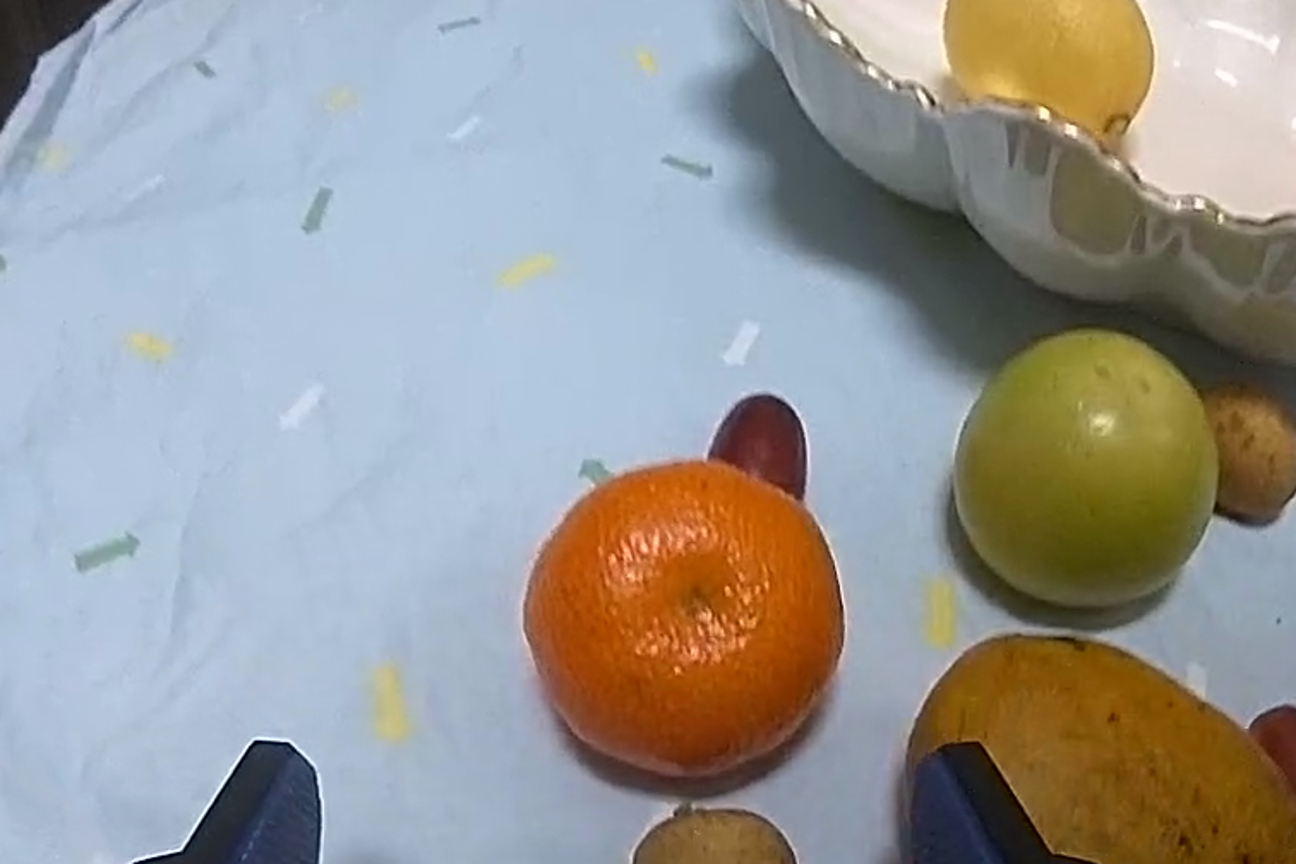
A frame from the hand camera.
Prompt: In a per-half count of items, which half's total, left or right, does the pale blue cloth near <372, 228> not add to?
Response: right

Prompt: To push the green round fruit near <1087, 453> toward the orange near <688, 607>, which side of the green round fruit near <1087, 453> does my hand go on, left or right, from the camera's view?
Response: right

Prompt: If the aim is to nudge the orange near <688, 607> so it ends up further from the green round fruit near <1087, 453>, should the gripper contact the orange near <688, 607> on its right or left side from the camera's perspective?
Response: right

Prompt: For someone behind the camera facing the same way, is the pale blue cloth near <372, 228> on their right-hand side?
Response: no

Prompt: After mirroring the image top-to-bottom, which would appear higher, the green round fruit near <1087, 453> or the orange near <688, 607>?
Response: the orange

